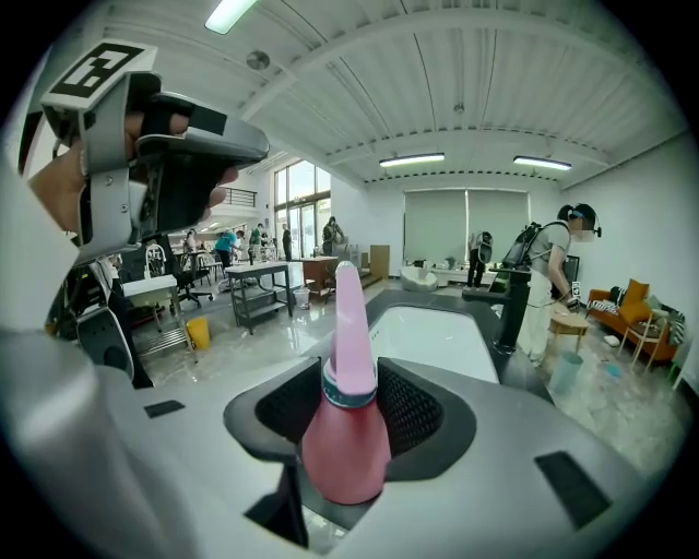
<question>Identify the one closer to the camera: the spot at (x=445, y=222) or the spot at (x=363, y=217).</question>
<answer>The spot at (x=445, y=222)</answer>
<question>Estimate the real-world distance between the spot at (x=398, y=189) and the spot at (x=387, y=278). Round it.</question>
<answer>2.6m</answer>
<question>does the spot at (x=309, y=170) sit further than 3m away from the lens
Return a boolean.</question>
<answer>True</answer>
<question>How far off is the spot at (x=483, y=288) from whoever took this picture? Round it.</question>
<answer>3.7m</answer>
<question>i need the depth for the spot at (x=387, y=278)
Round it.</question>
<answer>4.9m</answer>
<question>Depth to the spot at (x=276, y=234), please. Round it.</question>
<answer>6.5m</answer>
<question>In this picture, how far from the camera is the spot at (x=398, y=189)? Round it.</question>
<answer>4.2m</answer>
